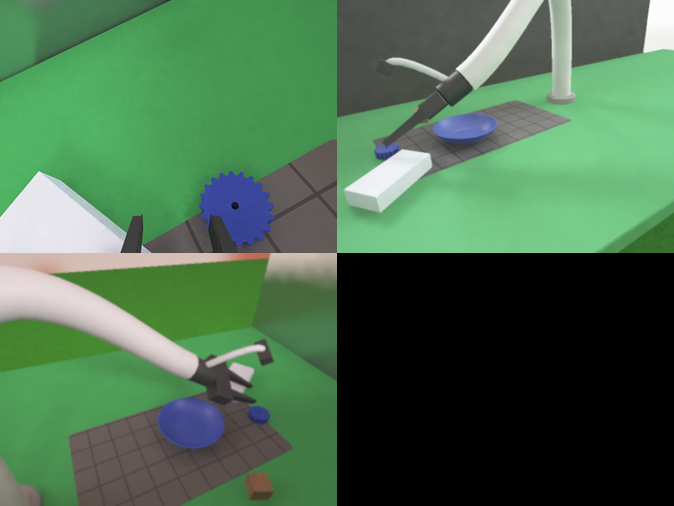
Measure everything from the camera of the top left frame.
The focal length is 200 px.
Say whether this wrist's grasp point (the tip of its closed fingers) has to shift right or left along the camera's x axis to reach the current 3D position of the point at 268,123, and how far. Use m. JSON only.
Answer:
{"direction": "right", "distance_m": 0.088}

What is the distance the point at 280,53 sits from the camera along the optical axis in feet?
0.746

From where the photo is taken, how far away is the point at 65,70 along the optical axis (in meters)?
0.315

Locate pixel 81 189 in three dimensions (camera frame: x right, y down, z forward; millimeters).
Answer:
(-86, 62, 203)

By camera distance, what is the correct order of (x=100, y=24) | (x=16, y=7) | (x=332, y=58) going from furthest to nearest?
(x=100, y=24) > (x=16, y=7) > (x=332, y=58)

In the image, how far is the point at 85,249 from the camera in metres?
0.142

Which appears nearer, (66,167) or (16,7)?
(66,167)

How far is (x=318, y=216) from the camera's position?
144 millimetres

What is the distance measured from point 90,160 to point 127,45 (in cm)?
18.4

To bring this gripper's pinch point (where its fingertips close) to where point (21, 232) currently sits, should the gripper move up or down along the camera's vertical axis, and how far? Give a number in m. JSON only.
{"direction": "down", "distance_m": 0.026}

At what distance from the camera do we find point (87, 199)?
0.196 meters

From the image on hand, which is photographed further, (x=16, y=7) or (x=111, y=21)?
(x=111, y=21)

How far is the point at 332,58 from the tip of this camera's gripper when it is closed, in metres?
0.222

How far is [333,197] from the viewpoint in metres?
0.148

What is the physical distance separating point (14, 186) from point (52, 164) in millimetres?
47

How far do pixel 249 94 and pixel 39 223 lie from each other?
8.64 inches

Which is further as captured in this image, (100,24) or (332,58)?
(100,24)

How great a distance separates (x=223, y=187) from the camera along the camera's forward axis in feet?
0.504

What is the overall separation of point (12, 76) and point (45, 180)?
263 millimetres

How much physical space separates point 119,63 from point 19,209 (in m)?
0.205

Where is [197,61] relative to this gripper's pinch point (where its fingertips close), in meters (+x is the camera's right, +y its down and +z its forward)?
(0.031, -0.137, 0.130)

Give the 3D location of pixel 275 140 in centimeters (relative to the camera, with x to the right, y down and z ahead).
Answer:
(9.4, 1.2, 18.0)

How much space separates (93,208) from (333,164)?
20.1 centimetres

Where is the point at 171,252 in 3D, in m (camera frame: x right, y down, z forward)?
(0.002, 0.095, 0.156)

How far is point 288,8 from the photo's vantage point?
0.860 ft

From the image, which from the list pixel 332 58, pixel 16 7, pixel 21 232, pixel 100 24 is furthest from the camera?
pixel 100 24

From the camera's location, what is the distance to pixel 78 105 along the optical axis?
0.876 feet
